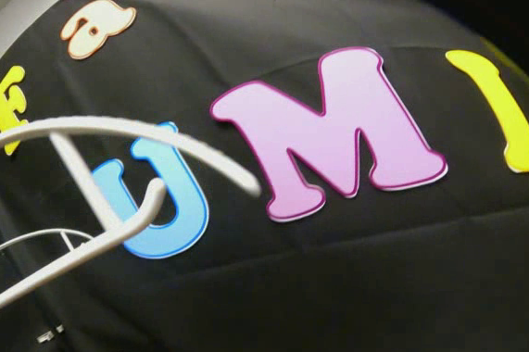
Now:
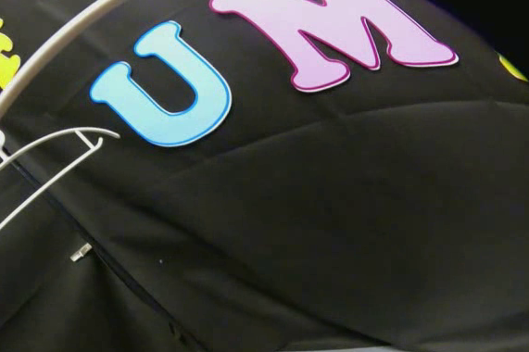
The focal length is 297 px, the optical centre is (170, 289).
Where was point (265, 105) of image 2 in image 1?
[240, 227]
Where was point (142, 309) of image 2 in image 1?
out of view
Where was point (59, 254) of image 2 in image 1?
[27, 333]
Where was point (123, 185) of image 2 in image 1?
[98, 283]
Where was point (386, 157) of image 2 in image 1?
[346, 285]
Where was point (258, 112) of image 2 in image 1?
[232, 234]
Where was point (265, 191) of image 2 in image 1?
[225, 310]
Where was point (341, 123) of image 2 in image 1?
[307, 254]
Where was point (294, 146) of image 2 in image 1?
[258, 273]
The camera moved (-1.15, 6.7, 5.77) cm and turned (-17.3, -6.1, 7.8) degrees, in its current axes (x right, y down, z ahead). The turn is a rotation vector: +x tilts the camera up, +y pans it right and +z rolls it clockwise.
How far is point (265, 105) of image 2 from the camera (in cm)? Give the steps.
In image 1: (240, 227)
Lens distortion: too large to triangulate
Estimated depth ≈ 40.3 cm
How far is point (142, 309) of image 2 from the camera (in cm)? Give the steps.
In image 1: out of view, so can't triangulate
Estimated depth ≈ 108.0 cm
